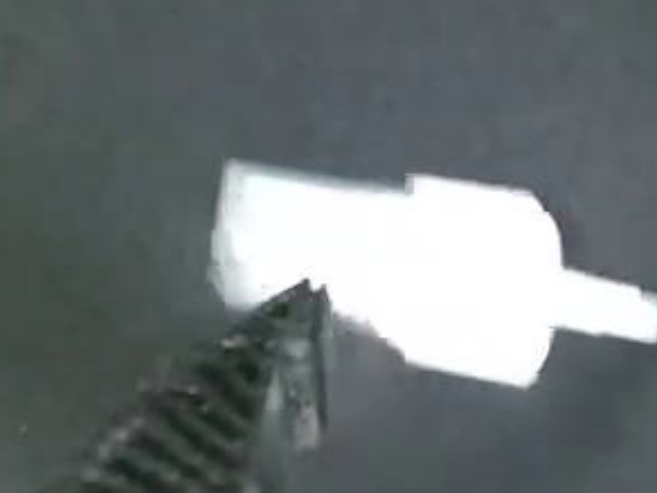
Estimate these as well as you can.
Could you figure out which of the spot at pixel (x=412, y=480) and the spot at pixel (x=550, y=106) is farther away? the spot at pixel (x=412, y=480)
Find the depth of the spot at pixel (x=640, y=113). 13.9 centimetres
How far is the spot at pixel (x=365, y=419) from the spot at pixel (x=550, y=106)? 6.3 centimetres
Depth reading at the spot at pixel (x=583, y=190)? 14.7 centimetres
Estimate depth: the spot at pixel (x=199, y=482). 10.0 centimetres
